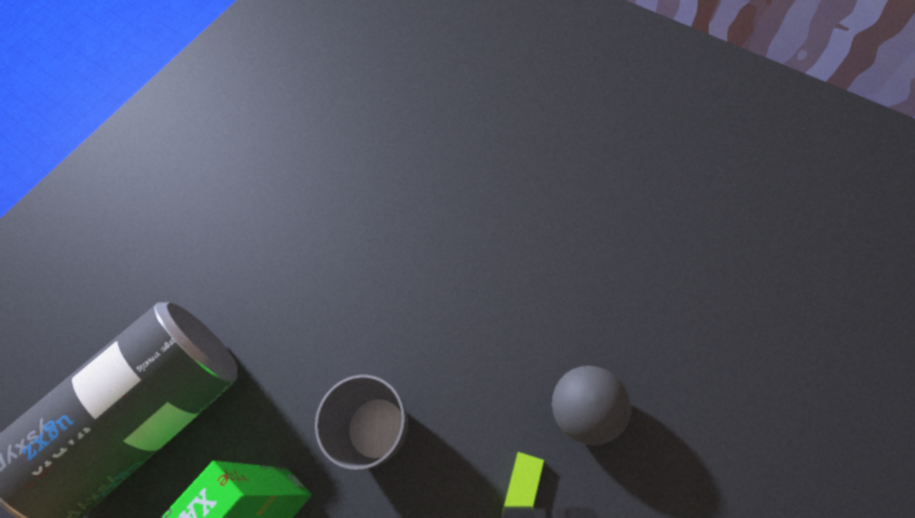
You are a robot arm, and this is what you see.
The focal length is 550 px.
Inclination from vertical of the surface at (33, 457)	76 deg
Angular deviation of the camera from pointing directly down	24 deg
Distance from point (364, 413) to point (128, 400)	128 millimeters
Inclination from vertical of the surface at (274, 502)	0 deg
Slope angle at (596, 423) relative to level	35 deg
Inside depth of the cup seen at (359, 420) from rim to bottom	38 millimeters
